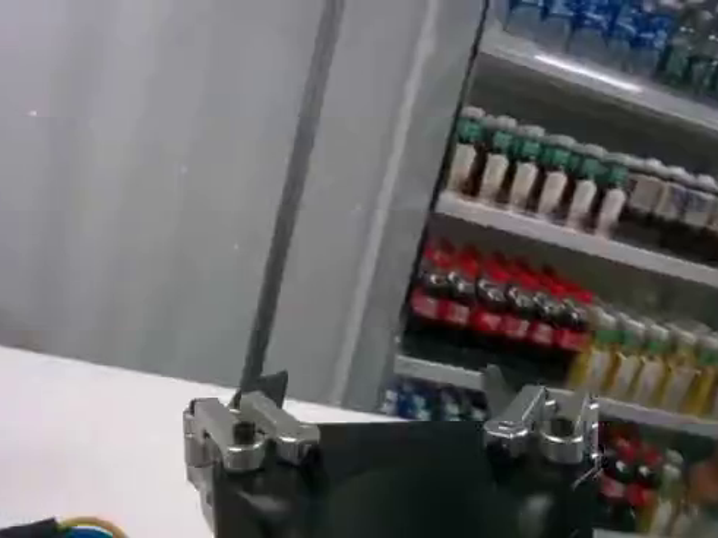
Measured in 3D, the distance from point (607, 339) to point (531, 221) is 0.35 meters.
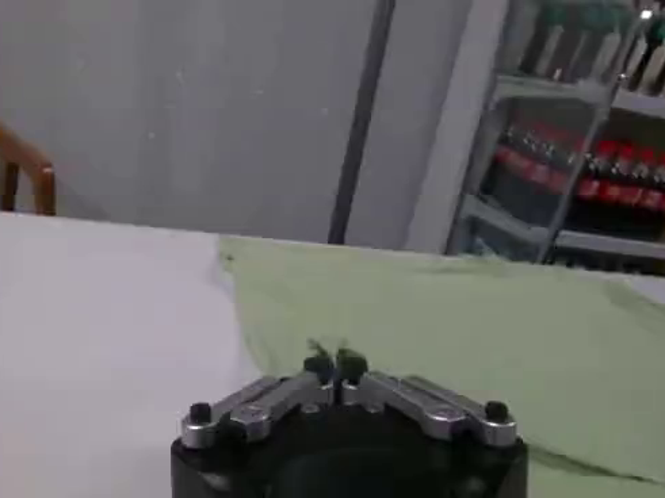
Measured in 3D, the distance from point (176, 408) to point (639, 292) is 0.67 meters.
